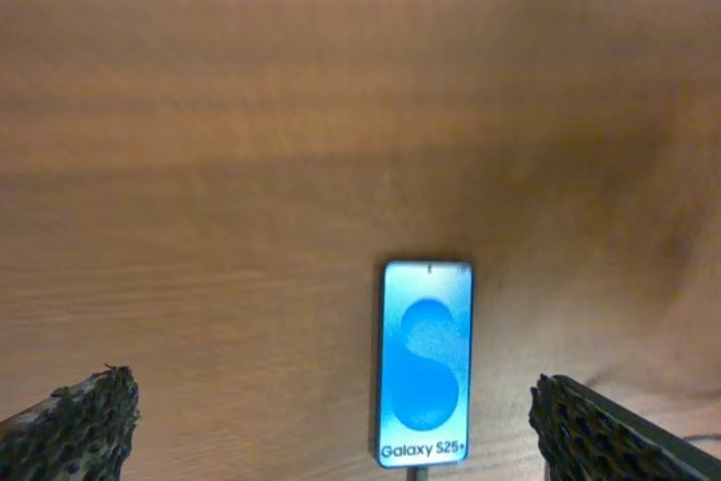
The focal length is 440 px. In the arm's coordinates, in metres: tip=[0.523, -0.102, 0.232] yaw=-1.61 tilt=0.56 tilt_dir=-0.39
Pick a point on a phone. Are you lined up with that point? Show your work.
Phone: pixel (426, 319)
Spot straight below the gripper: (273, 307)
Gap right in the picture: about 0.118 m
Gap up in the picture: about -0.009 m
Picture right, in the arm's axes = (cos(yaw), sin(yaw)) = (cos(-1.61), sin(-1.61)) = (-0.039, -0.999)
Picture up, in the arm's axes = (-sin(yaw), cos(yaw)) = (0.999, -0.039)
Move = gap right * picture right + gap up * picture up = 0.118 * (-0.039, -0.999) + (-0.009) * (0.999, -0.039) = (-0.014, -0.118) m
Target = tip + move = (0.523, -0.102) + (-0.014, -0.118) = (0.509, -0.220) m
Distance to move = sqrt((-0.014)^2 + (-0.118)^2) = 0.119 m
Lined up (within 0.02 m)? 0.119 >= 0.02, so no
